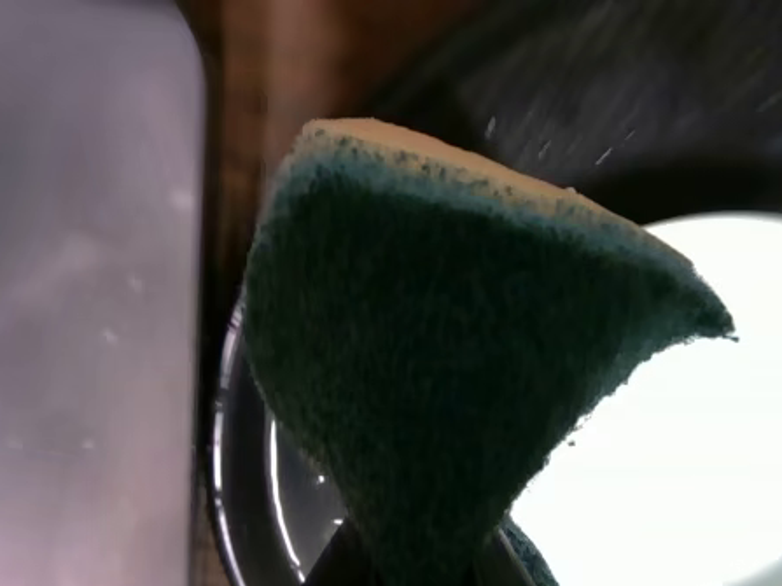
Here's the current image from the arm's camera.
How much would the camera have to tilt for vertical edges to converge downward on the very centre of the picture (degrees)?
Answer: 19 degrees
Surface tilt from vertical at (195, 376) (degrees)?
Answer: 90 degrees
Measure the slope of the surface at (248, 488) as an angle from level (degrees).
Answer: 45 degrees
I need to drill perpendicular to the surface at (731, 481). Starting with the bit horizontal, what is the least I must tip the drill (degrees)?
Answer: 89 degrees
